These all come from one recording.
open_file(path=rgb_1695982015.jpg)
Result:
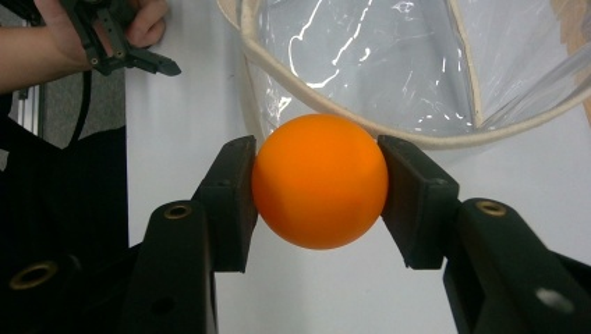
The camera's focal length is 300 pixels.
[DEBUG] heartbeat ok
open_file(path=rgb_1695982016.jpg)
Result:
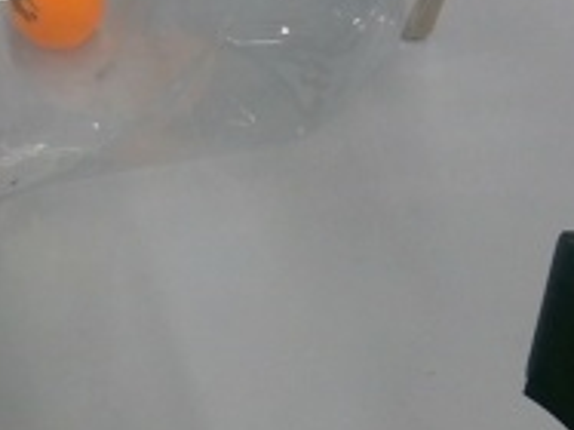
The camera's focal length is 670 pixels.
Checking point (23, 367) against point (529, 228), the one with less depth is point (23, 367).
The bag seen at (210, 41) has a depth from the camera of 12 inches.
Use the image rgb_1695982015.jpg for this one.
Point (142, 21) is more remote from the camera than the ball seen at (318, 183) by 9 inches.
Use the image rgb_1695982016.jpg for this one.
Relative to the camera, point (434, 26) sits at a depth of 13 inches.
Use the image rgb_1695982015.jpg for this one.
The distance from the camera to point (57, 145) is 43 inches.
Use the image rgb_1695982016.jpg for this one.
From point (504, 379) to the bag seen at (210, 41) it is 7 inches.
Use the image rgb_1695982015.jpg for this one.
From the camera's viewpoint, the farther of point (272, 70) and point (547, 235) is point (547, 235).
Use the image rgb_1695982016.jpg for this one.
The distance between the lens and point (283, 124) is 12 inches.
